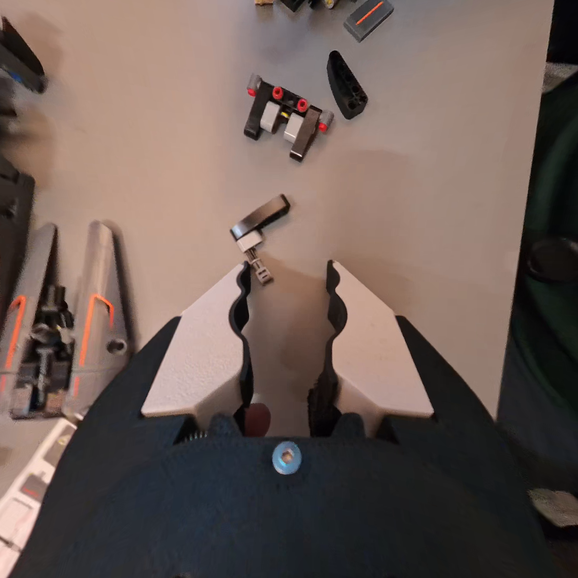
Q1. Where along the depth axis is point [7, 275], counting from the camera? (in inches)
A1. Roughly 5.4 in from the viewpoint.

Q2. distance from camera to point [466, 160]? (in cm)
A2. About 16.6 cm from the camera.

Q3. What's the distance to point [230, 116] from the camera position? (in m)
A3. The depth is 0.157 m.

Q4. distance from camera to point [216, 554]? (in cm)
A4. Roughly 3.8 cm.

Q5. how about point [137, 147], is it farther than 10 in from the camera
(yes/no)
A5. no

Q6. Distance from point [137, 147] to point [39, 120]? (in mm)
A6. roughly 60 mm

